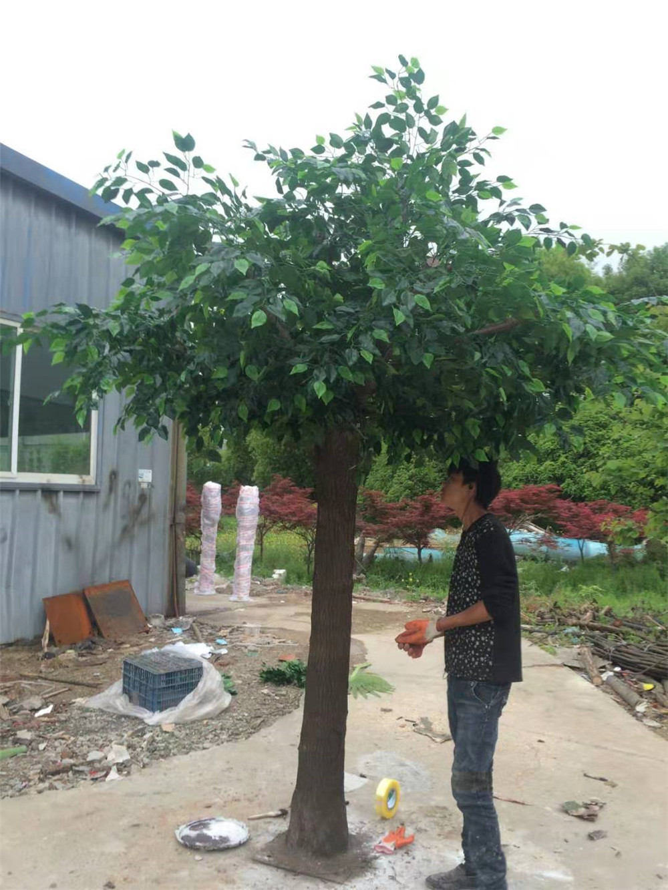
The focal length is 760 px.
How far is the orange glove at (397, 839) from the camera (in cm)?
351.2
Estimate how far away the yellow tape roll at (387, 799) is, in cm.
377.0
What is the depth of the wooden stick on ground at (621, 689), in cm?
660.5
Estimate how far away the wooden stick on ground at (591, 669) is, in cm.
739.1
